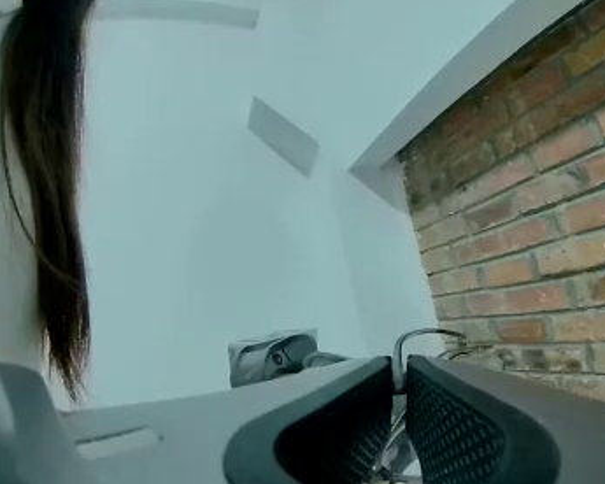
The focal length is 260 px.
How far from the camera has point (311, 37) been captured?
31.45 inches

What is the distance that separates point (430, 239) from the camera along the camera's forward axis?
59.5 cm

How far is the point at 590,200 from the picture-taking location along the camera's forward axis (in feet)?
0.74

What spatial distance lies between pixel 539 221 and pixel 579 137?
155 mm

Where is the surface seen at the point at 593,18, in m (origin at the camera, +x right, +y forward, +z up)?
(0.391, 0.155, 0.354)

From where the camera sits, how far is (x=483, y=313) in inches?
17.58

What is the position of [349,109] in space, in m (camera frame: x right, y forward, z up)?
(0.099, 0.606, 0.325)

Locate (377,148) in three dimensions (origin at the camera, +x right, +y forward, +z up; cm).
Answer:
(16.0, 56.3, 21.4)

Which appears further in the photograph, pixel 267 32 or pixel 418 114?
pixel 267 32

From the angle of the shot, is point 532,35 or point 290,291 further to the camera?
point 290,291

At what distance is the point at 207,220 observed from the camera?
2.179 ft

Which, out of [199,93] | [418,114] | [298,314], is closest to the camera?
[418,114]

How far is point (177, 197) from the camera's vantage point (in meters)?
0.67

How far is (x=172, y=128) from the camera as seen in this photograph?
712 mm

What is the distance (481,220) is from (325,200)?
1.255 ft

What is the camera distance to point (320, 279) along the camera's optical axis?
24.99 inches

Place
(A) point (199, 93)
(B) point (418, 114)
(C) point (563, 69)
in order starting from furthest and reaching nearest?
(A) point (199, 93) → (B) point (418, 114) → (C) point (563, 69)

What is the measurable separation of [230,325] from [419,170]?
584 mm

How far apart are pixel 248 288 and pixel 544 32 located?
0.79 metres

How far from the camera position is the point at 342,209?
672 millimetres

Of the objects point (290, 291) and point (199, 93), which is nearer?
point (290, 291)

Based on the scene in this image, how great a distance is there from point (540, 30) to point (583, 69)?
91 mm

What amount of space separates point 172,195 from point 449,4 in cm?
69.9
